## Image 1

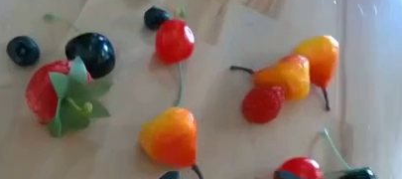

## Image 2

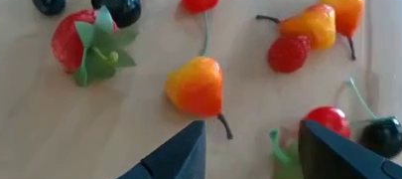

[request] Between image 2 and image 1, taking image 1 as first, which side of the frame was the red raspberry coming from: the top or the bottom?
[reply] the bottom
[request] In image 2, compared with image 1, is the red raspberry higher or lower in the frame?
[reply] higher
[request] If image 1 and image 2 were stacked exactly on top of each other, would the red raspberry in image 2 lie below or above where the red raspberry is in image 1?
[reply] above
